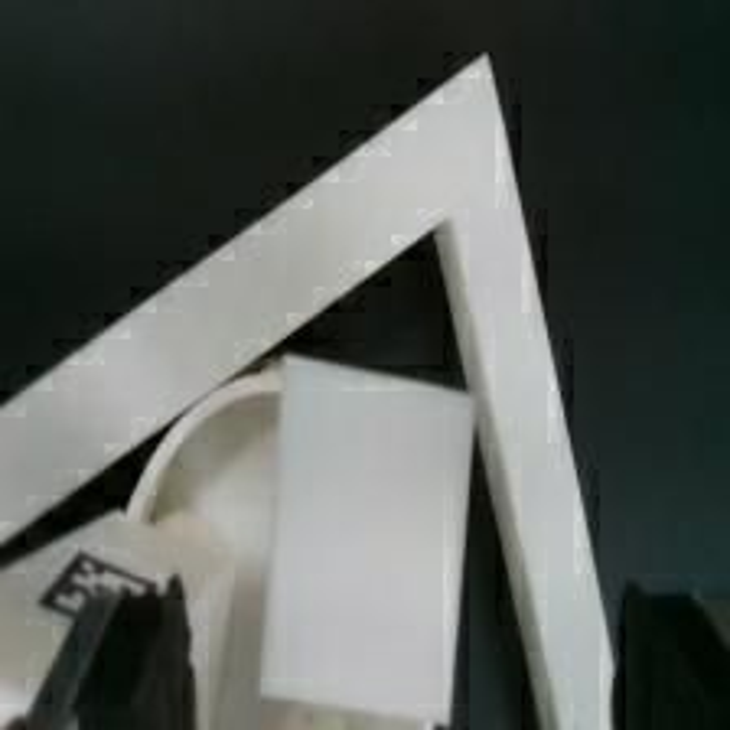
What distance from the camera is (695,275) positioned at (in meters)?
0.19

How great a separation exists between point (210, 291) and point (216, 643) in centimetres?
5.6

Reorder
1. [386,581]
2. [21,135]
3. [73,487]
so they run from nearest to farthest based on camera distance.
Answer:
[386,581] → [73,487] → [21,135]

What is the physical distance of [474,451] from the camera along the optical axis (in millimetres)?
187

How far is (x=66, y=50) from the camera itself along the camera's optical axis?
16.9 cm

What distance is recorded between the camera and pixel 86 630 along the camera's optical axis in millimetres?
73

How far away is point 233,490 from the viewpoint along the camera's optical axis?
6.72 inches

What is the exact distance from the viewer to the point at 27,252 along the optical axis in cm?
17.2

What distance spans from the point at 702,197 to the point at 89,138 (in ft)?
0.70

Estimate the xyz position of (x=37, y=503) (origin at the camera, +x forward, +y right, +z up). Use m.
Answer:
(0.147, -0.094, -0.023)

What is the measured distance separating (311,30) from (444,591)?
0.12 meters

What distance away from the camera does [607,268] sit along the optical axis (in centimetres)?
18.6

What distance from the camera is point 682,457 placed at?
19.2 cm

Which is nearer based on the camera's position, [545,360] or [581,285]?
[545,360]

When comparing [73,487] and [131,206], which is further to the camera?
[131,206]

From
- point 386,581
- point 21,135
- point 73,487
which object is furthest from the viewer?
point 21,135

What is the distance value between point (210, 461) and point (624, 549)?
0.15m

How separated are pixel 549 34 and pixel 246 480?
5.31 inches

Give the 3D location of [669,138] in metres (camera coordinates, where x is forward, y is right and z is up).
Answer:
(0.185, 0.107, 0.044)

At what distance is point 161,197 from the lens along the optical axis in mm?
174

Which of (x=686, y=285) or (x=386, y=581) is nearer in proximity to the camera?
(x=386, y=581)

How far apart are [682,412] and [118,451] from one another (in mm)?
192

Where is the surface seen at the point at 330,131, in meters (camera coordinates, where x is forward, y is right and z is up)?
(0.176, -0.014, 0.044)
